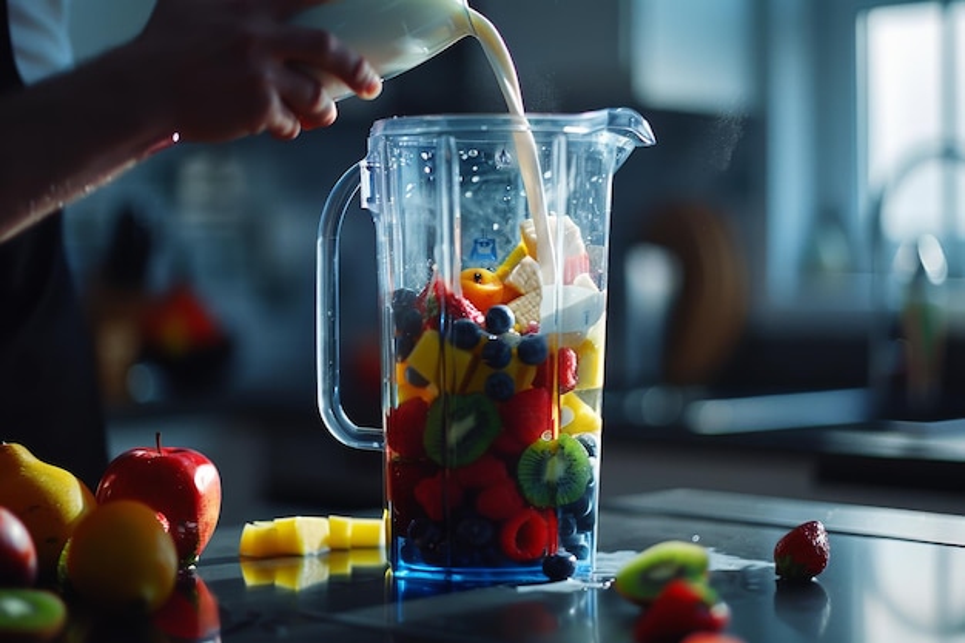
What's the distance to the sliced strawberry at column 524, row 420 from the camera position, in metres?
about 1.16 metres
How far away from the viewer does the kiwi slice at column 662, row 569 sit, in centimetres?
about 109 centimetres
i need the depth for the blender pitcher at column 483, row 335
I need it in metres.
about 1.16 metres
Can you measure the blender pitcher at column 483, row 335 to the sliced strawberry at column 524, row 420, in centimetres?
about 5 centimetres
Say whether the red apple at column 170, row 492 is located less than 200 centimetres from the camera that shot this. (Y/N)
Y
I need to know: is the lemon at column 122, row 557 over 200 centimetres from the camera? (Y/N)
N
